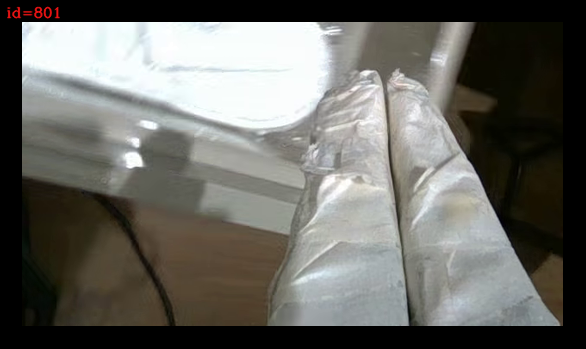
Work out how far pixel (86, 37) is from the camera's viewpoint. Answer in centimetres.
42.0
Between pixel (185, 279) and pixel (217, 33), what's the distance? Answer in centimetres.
61.4
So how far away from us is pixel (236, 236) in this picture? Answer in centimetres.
96.0
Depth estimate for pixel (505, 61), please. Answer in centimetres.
106.8
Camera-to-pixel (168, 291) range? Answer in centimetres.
96.6
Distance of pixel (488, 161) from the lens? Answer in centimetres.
111.3
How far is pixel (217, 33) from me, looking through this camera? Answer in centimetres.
44.0
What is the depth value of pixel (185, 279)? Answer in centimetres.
96.8
